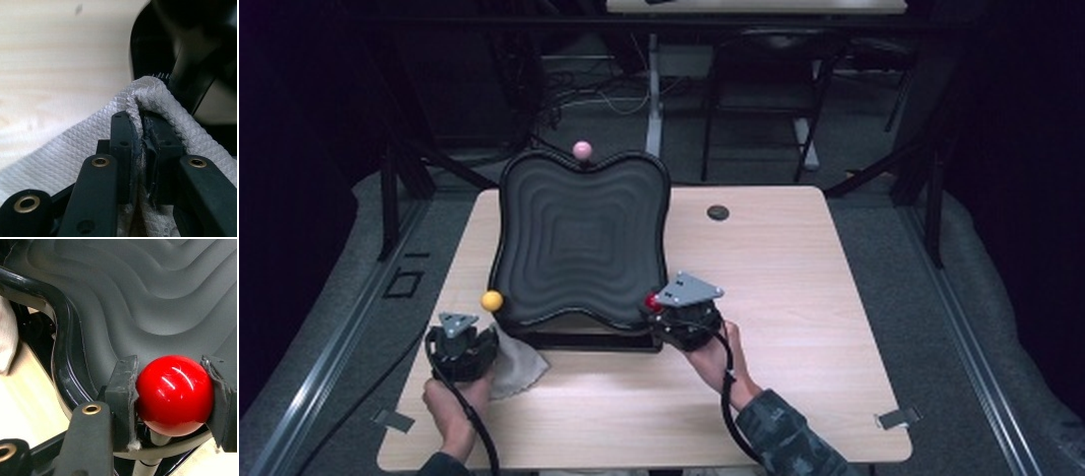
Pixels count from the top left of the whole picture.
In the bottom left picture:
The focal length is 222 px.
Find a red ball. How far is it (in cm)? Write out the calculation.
Location: (175, 394)
Edges: (175, 355), (175, 436)
Span in pixels = 436 − 355 = 81 px
Actual span ≈ 3.3 cm
Depth = focal length × actual span ÷ span in pixels = 222 × 3.3 ÷ 81 = 9.0 cm
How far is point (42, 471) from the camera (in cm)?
6.1
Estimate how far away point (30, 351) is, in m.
0.273
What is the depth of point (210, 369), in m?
0.098
